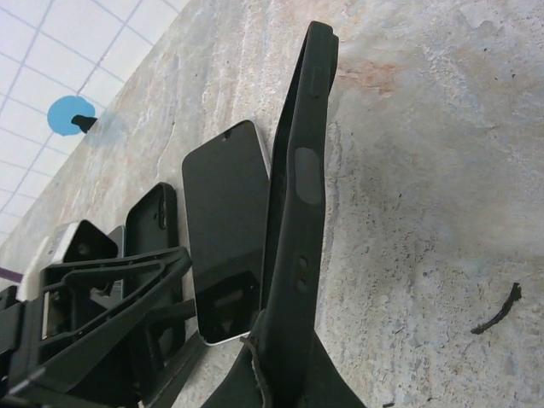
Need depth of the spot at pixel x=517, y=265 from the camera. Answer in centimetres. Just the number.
12.5

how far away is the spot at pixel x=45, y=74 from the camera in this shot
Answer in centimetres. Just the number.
47.4

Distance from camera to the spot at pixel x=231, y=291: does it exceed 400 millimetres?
No

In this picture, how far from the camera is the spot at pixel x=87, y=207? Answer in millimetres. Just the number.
445

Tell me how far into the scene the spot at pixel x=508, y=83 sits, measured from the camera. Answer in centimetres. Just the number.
14.5

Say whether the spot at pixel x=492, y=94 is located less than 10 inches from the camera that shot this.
Yes

